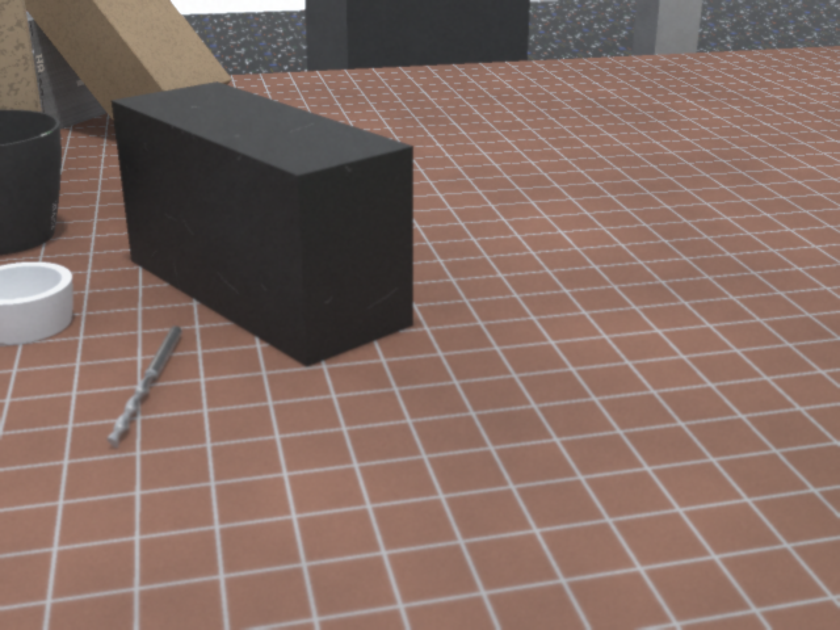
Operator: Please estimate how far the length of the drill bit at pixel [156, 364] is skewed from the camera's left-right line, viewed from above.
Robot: 87°
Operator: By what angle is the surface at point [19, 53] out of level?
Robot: 90°
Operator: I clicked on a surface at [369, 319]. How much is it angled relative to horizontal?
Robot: 90°
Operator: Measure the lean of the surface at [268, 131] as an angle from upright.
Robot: 90°
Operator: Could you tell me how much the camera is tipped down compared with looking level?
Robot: 26°
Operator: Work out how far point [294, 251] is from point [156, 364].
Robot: 5.0 cm
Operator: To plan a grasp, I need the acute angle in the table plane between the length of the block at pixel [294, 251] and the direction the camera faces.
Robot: 42°
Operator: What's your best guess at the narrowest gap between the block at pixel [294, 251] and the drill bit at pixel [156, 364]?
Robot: 1.6 cm
